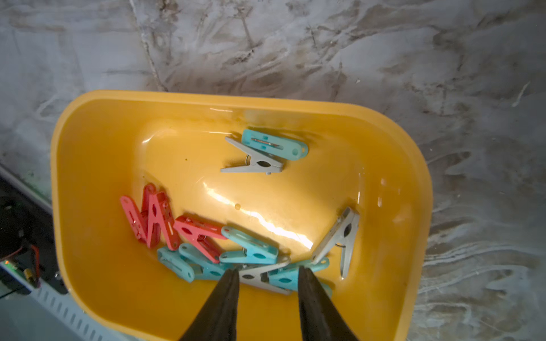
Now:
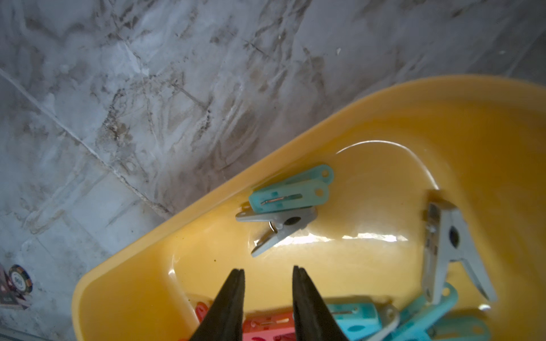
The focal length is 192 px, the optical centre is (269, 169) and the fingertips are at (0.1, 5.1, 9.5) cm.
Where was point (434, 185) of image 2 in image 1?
[357, 199]
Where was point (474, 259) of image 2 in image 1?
[349, 250]
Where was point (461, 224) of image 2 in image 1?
[355, 225]
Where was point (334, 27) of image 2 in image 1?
[364, 65]
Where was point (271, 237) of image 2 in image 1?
[242, 166]
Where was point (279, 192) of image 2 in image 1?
[269, 138]
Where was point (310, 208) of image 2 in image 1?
[281, 163]
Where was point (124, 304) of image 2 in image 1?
[102, 138]
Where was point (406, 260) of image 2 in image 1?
[313, 233]
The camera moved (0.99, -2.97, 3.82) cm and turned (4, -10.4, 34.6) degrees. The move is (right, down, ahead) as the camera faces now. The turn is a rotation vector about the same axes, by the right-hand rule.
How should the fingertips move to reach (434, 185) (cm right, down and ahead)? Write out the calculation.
Same point in image 1: (357, 199)
Lens distortion: small
Without the rotation = (357, 199) rotated by (-4, 10.4, -34.6) degrees = (408, 143)
Parallax in y = 143 - 185 = -42 px
Pixels from centre = 143 - 169 = -26 px
Depth = (focal length × move down - pixels from centre × move ahead) / parallax = (192 × (-2.97) - (-26) × 3.82) / (-42) = (-570.24 - (-99.32)) / (-42) = -470.92 / (-42) = 11.2 cm
Right of the camera = (x - centre x) × depth / focal length = (434 - 269) × 11.2 / 192 = 9.6 cm
Down from the camera = (y - centre y) × depth / focal length = (185 - 169) × 11.2 / 192 = 0.9 cm
Offset = (right, down, depth) - fingertips = (9.6, 0.9, 11.2) - (0.1, 5.1, 9.5) = (9.5, -4.2, 1.7) cm
Is that point where the fingertips would close? no
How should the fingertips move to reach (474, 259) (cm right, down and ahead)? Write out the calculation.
Same point in image 1: (349, 250)
Lens distortion: small
Without the rotation = (349, 250) rotated by (-4, 10.4, -34.6) degrees = (437, 196)
Parallax in y = 196 - 259 = -63 px
Pixels from centre = 196 - 169 = 27 px
Depth = (focal length × move down - pixels from centre × move ahead) / parallax = (192 × (-2.97) - 27 × 3.82) / (-63) = (-570.24 - 103.14) / (-63) = -673.38 / (-63) = 10.7 cm
Right of the camera ≈ 11.5 cm
Down from the camera ≈ 4.7 cm
Offset = (right, down, depth) - fingertips = (11.5, 4.7, 10.7) - (0.1, 5.1, 9.5) = (11.4, -0.4, 1.2) cm
Is that point where the fingertips would close? no
